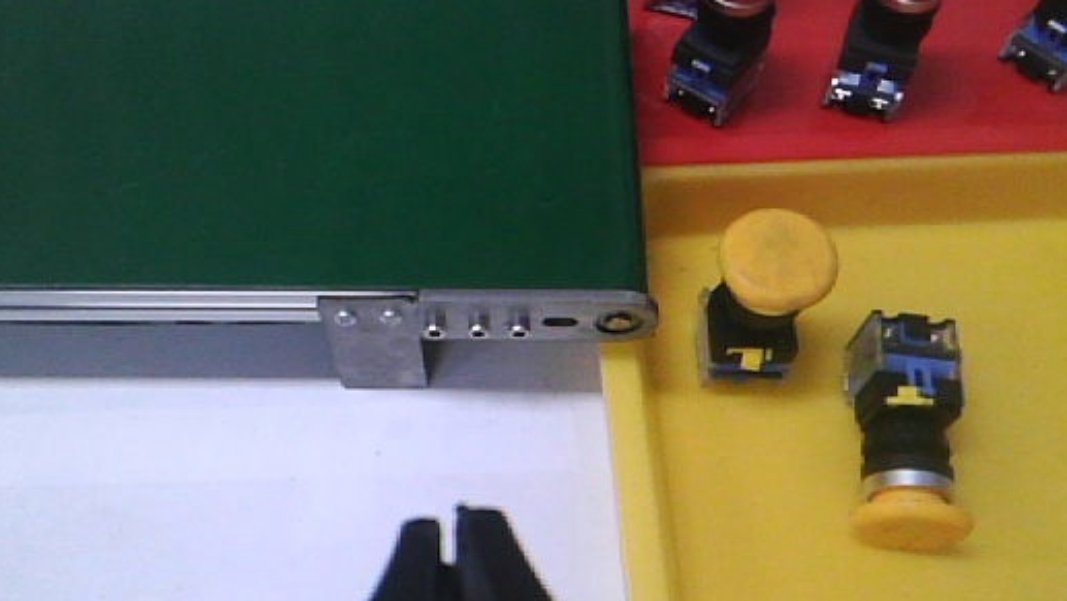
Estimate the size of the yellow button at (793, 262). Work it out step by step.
Actual size ≈ 3.6 cm
Edge pixels: (721, 262), (836, 262)
Apparent size = 836 - 721 = 115 px
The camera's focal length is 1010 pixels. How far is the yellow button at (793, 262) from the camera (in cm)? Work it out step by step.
Depth = focal length * actual size / apparent size = 1010 * 3.6 / 115 = 31.6 cm
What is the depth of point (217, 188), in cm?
36.2
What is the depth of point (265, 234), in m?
0.352
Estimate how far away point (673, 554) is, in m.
0.356
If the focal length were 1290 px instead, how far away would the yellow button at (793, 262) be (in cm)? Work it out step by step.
Depth = focal length * actual size / apparent size = 1290 * 3.6 / 115 = 40.4 cm
